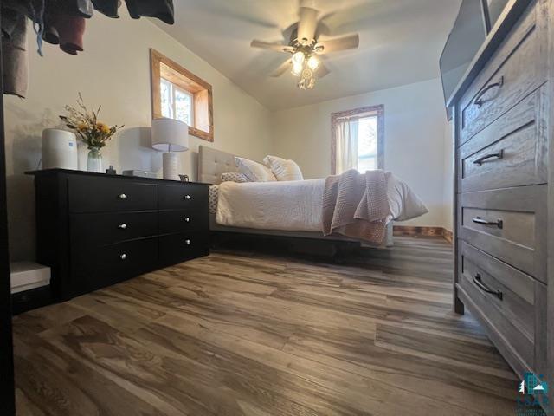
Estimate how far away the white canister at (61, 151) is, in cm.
129.5
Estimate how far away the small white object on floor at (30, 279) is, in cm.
108.2
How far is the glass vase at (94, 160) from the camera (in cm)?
151.5
